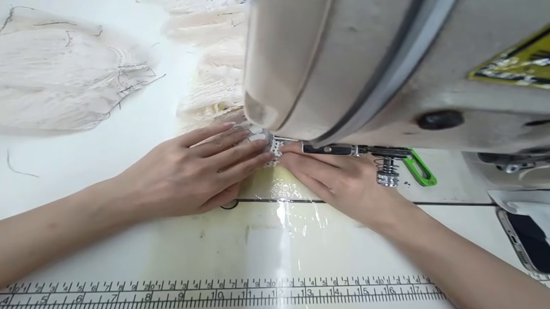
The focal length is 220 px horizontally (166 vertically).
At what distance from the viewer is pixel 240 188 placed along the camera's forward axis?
0.23 meters

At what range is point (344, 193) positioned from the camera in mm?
194

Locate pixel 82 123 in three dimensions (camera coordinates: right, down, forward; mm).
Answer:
(-212, -46, 228)

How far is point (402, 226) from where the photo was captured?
0.22 m

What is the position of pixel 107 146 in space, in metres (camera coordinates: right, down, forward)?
(-0.197, -0.013, 0.250)

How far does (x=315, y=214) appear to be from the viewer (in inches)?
10.00

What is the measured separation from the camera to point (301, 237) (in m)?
0.24

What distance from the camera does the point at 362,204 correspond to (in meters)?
0.20

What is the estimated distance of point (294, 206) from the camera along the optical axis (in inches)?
9.91

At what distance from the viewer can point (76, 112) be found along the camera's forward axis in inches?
8.68

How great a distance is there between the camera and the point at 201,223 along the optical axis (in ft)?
0.75
